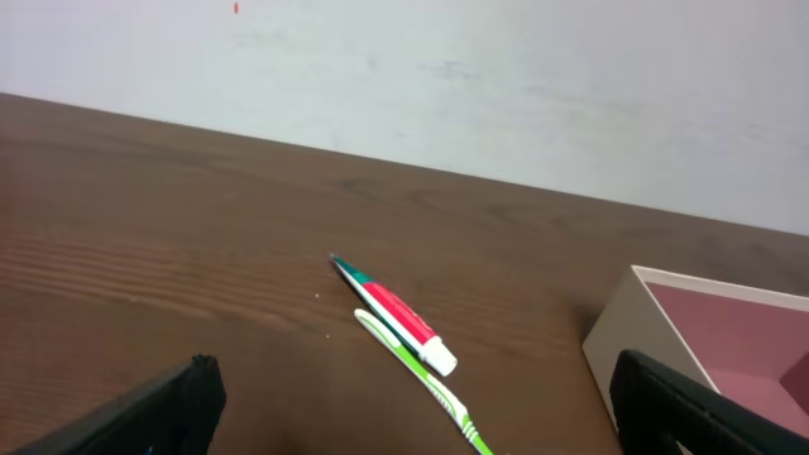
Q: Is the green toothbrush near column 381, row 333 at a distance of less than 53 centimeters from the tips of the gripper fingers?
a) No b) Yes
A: b) Yes
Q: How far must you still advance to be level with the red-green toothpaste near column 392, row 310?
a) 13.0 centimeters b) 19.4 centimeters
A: b) 19.4 centimeters
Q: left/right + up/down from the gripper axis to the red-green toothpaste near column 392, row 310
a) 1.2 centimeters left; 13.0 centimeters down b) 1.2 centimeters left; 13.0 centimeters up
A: a) 1.2 centimeters left; 13.0 centimeters down
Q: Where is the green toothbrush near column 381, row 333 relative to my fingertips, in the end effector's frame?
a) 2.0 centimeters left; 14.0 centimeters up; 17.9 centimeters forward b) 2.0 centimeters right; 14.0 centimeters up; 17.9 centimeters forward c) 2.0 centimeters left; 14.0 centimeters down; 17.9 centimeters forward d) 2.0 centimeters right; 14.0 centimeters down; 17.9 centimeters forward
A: c) 2.0 centimeters left; 14.0 centimeters down; 17.9 centimeters forward
